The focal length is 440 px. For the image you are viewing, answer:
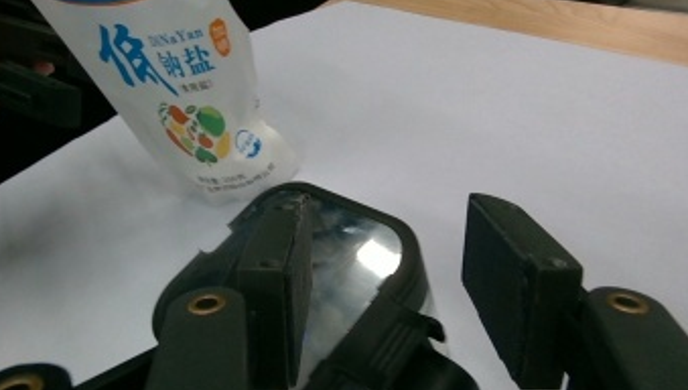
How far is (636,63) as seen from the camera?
11.38 inches

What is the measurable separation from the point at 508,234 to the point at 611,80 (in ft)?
0.861

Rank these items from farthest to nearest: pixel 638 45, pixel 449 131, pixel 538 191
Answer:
1. pixel 638 45
2. pixel 449 131
3. pixel 538 191

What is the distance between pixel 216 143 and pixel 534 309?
234 millimetres

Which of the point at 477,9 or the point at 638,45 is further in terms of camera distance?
the point at 477,9

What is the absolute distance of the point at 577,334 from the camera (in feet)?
0.222

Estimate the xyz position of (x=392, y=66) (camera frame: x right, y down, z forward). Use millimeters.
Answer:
(42, -110, 378)

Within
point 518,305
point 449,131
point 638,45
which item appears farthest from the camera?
point 638,45

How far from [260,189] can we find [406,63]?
168 millimetres

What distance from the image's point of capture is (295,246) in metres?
0.082

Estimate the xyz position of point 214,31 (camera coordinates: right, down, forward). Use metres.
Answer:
(-0.066, -0.084, 0.230)

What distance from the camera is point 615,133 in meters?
0.251

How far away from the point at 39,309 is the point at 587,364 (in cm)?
33.4

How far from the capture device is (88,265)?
1.018ft

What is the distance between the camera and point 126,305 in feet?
0.891

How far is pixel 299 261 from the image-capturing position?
0.085 metres

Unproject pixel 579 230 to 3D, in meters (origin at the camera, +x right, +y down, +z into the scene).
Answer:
(0.116, 0.018, 0.214)

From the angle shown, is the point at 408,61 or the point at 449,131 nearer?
the point at 449,131

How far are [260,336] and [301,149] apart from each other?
0.872 feet

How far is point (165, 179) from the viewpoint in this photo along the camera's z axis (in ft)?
1.171

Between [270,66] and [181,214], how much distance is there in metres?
0.196

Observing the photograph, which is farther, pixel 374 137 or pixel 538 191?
pixel 374 137

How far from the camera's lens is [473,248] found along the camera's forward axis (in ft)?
0.314
